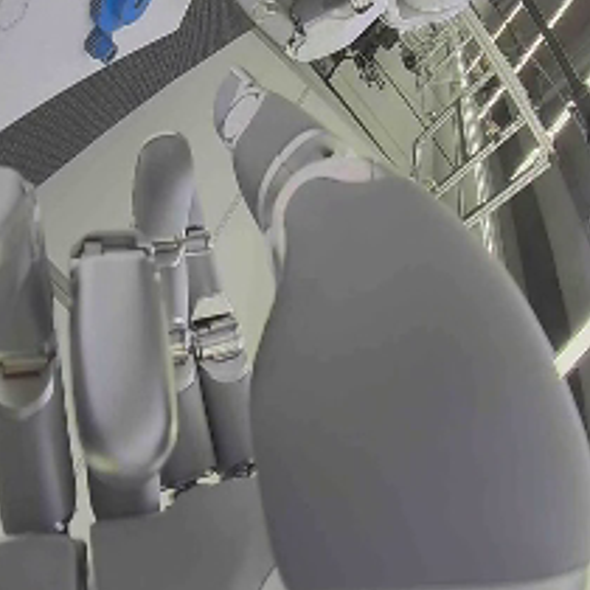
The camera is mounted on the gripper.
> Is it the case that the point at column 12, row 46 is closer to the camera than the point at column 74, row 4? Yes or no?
Yes
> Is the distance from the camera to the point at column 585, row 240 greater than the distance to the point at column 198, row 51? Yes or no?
Yes
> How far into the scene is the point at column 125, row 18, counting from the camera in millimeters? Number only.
235
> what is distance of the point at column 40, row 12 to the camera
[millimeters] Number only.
175
